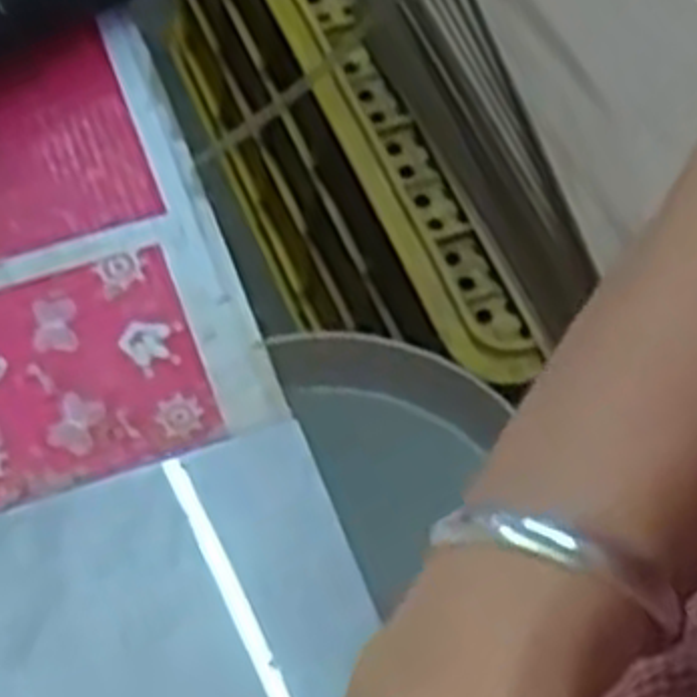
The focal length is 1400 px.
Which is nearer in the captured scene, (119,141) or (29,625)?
(29,625)

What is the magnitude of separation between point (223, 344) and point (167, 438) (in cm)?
3.6

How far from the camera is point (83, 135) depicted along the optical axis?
18.48 inches

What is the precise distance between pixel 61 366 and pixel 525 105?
46.2cm

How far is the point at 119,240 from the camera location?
0.443 metres

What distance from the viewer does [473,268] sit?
90.4 cm

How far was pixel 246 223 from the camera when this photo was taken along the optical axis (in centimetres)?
121.5

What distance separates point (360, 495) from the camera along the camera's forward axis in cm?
85.5

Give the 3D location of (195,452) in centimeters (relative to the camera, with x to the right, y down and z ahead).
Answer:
(-4.5, 3.1, 40.7)

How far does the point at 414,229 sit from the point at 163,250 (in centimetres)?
50.5

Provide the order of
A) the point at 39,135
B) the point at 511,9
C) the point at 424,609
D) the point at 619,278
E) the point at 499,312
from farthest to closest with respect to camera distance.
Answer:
1. the point at 499,312
2. the point at 511,9
3. the point at 39,135
4. the point at 619,278
5. the point at 424,609

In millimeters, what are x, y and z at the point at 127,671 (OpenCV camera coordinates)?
(-59, 87, 370)

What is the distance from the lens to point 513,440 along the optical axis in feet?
1.122

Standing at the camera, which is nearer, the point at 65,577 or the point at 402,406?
the point at 65,577

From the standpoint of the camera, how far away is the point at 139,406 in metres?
0.422

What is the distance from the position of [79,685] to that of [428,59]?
0.611m

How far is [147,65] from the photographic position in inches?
18.51

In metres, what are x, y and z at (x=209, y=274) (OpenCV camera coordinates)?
(-0.044, -0.023, 0.442)

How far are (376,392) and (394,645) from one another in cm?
52.9

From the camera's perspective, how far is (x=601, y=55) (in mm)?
857

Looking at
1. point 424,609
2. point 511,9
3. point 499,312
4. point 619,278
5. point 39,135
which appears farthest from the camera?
point 499,312

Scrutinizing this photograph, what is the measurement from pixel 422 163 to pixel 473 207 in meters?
0.072
